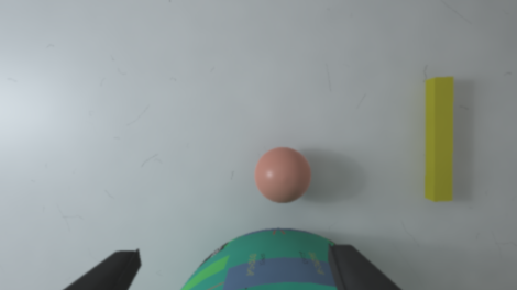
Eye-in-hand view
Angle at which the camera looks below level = 87°
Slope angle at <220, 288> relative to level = 90°
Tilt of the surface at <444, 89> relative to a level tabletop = 0°
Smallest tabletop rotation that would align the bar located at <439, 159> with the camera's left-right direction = 87°
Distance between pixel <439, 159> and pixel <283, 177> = 4.6 in
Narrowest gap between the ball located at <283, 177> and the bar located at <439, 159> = 3.5 in
